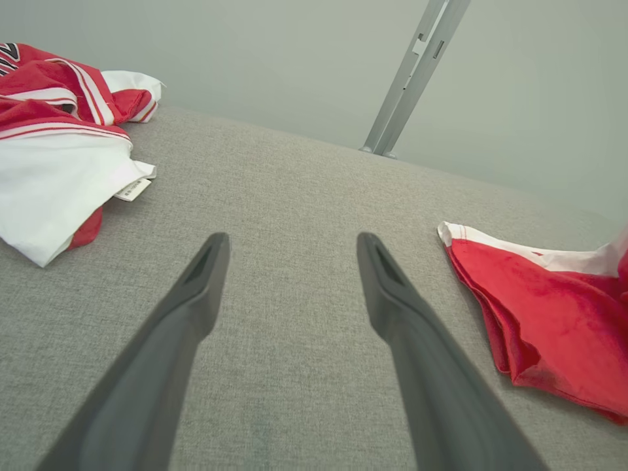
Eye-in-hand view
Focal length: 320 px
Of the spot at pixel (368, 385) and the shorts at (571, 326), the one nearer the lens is the spot at pixel (368, 385).
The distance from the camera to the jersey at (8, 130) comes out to 7.8 inches.
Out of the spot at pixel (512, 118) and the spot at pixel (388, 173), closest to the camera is the spot at pixel (388, 173).
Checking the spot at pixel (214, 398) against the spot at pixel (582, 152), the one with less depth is the spot at pixel (214, 398).
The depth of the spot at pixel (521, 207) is 18.7 inches.
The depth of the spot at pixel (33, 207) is 7.0 inches.
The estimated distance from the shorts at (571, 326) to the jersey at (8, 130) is 17.7 inches.
